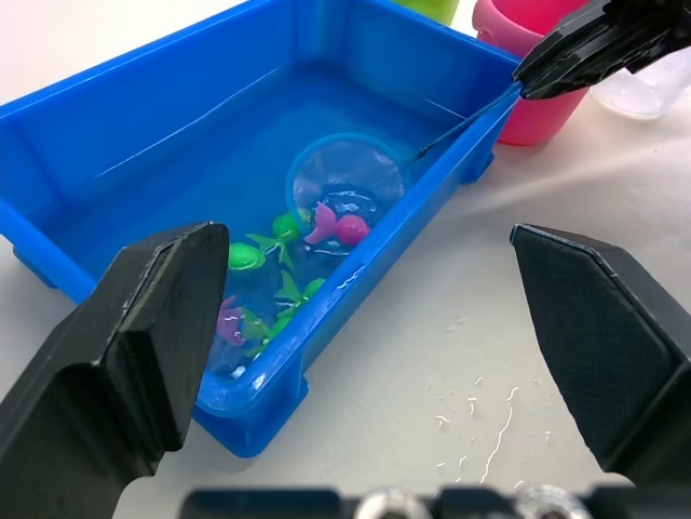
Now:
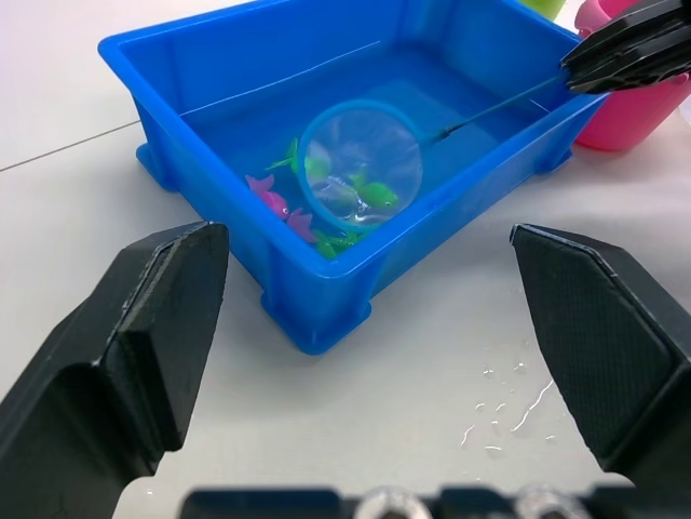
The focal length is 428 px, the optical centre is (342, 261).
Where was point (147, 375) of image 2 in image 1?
on the gripper
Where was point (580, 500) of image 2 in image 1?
on the gripper
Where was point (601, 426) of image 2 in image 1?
on the gripper
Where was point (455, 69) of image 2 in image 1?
[362, 87]
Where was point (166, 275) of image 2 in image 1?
on the gripper
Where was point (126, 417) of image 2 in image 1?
on the gripper
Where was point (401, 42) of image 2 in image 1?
[301, 67]
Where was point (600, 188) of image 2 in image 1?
[529, 186]
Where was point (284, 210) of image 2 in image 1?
hidden
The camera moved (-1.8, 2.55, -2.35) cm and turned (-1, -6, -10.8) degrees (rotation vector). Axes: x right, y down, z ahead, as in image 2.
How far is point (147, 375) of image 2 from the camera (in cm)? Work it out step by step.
Match in image 1: it moves with the camera, so can't triangulate
Depth by eye ≈ 6.1 cm
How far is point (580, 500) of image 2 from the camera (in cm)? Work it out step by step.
Match in image 1: it moves with the camera, so can't triangulate
Depth by eye ≈ 5.3 cm
